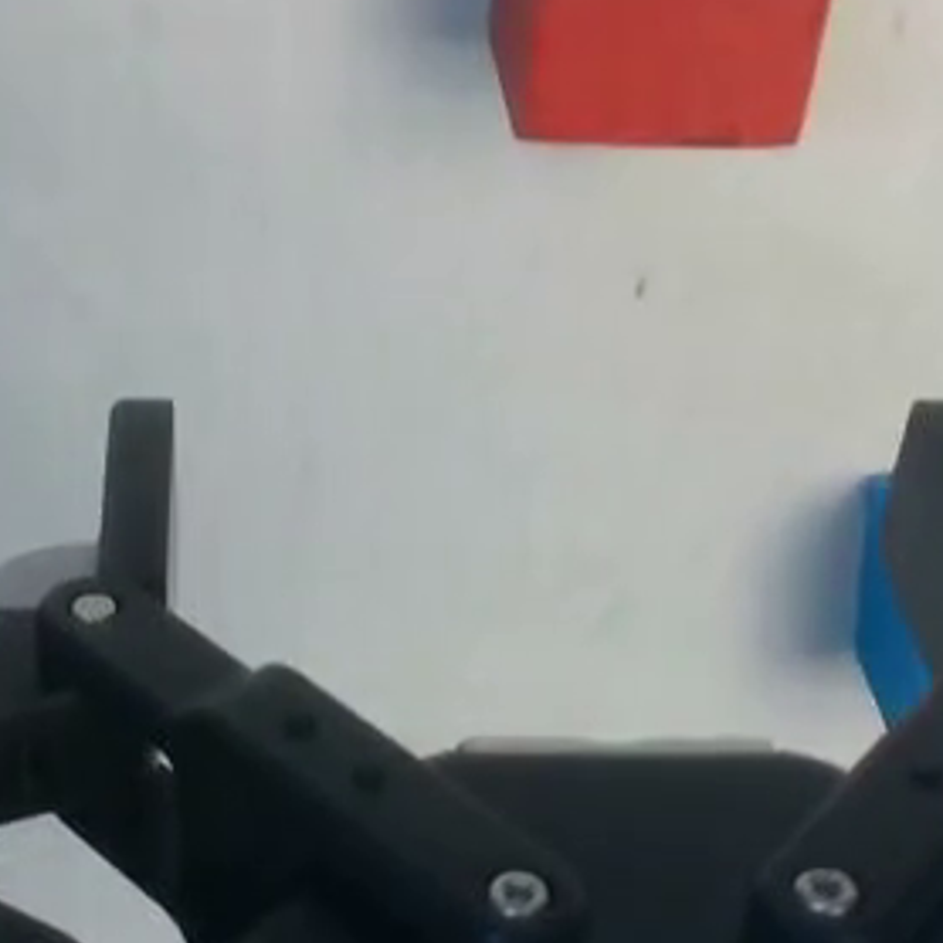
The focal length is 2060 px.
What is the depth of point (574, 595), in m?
0.478
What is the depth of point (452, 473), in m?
0.457
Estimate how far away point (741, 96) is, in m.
0.349
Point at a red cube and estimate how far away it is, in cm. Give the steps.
Pixel: (656, 11)
Edges: (496, 18), (825, 18)
Apparent span = 825 - 496 = 329 px
Real span ≈ 5.8 cm
Distance from the camera = focal length × real span / apparent span = 2060 × 5.8 / 329 = 36.3 cm
